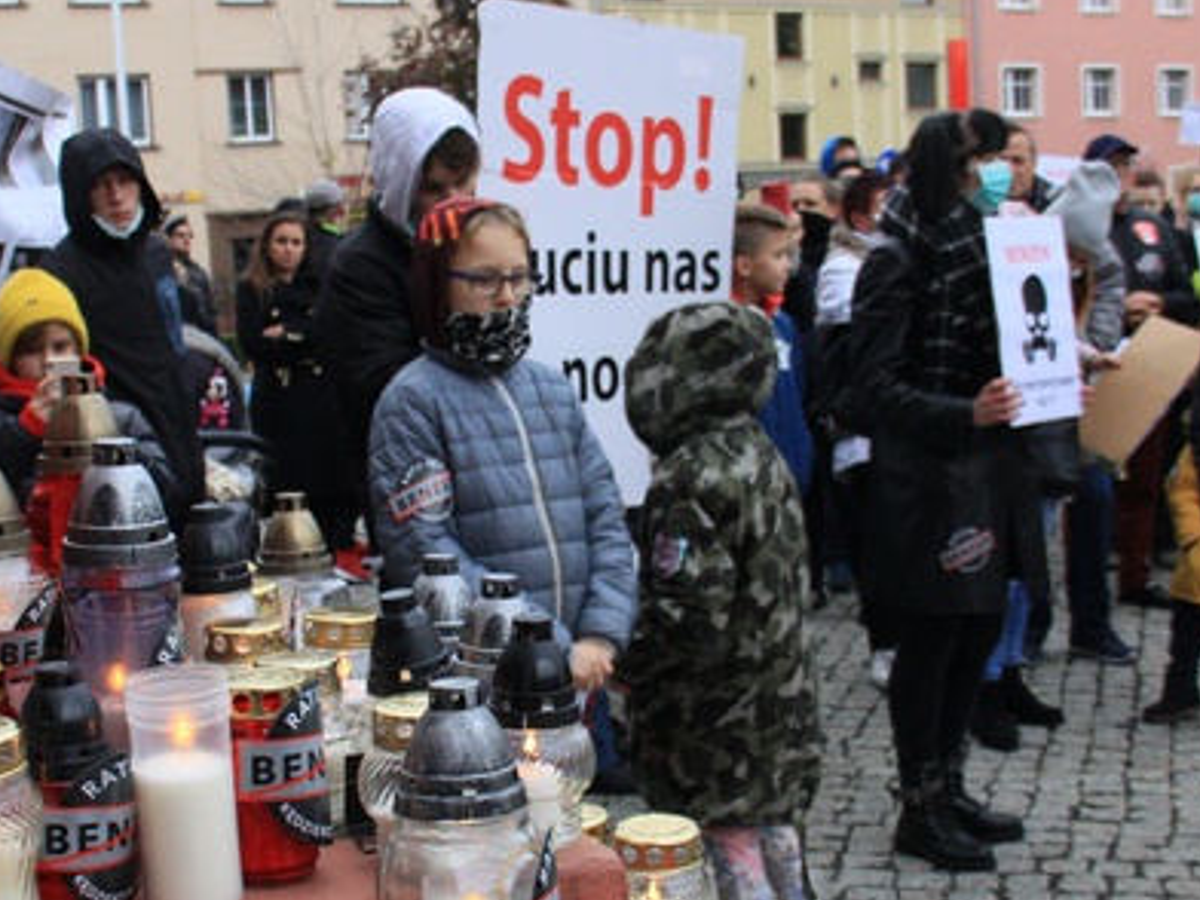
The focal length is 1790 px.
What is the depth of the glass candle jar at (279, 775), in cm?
212.1
